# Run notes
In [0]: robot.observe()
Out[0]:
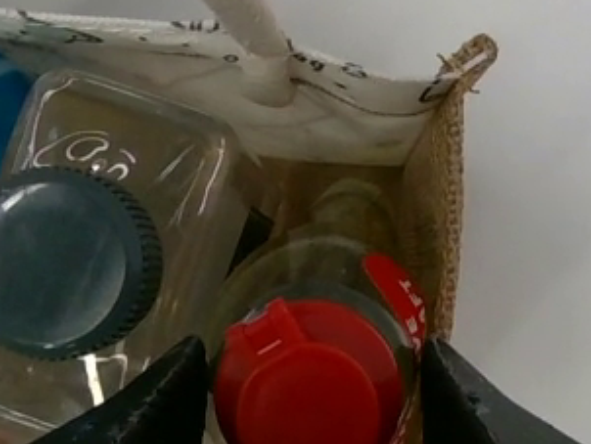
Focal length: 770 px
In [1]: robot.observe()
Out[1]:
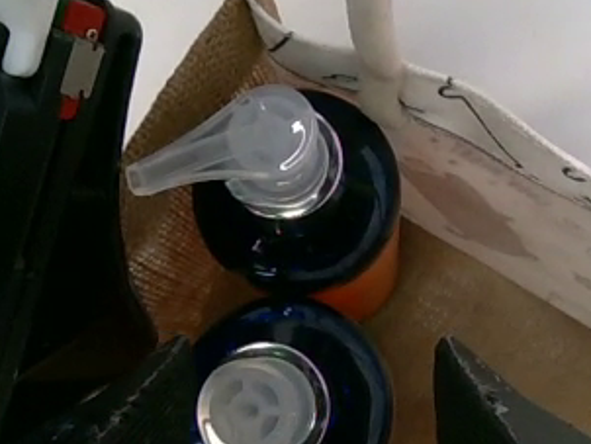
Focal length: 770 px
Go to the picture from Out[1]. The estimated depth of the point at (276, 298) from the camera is 19.0 cm.
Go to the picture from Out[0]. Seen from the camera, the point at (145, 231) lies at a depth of 14.0 cm.
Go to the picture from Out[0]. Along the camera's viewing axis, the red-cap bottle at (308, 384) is 11.6 cm out.
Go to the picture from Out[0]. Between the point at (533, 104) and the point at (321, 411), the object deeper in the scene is the point at (533, 104).
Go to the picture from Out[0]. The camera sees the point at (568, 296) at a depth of 30.6 cm.
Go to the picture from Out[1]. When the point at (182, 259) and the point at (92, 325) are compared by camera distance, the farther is the point at (182, 259).
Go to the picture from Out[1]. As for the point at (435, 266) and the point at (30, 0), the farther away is the point at (435, 266).
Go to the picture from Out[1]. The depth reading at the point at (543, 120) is 33.2 cm.
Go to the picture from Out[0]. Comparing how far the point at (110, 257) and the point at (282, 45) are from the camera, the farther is the point at (282, 45).
